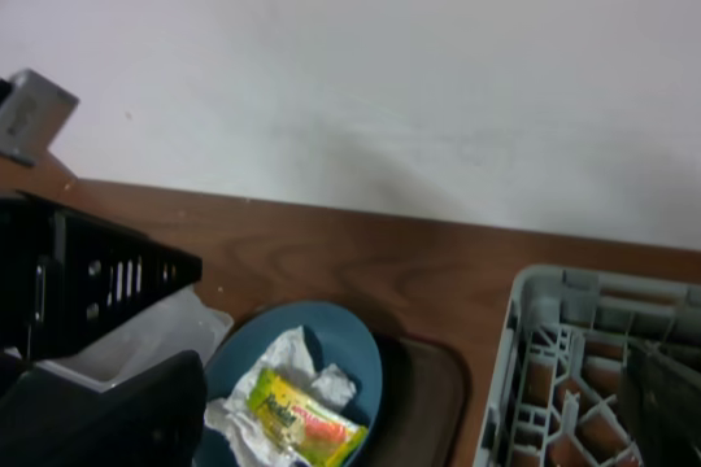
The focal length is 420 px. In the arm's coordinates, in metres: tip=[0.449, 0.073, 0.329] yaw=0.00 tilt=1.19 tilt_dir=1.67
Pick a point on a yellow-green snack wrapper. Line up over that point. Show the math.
Yellow-green snack wrapper: at (304, 427)
Spot straight below the gripper: below the picture
Offset right in the picture ≈ -0.182 m
Offset up in the picture ≈ 0.099 m
Picture right, in the arm's axes = (cos(yaw), sin(yaw)) = (cos(0.00), sin(0.00)) = (1.000, 0.000)
Picture up, in the arm's axes = (-sin(yaw), cos(yaw)) = (0.000, 1.000)
Move = offset right × picture right + offset up × picture up = -0.182 × (1.000, 0.000) + 0.099 × (0.000, 1.000) = (-0.182, 0.099) m
Target = tip + move = (0.449, 0.073) + (-0.182, 0.099) = (0.267, 0.172) m
Length of the move = √((-0.182)² + 0.099²) = 0.207 m
Already lined up (within 0.02 m)? 0.207 ≥ 0.02, so no
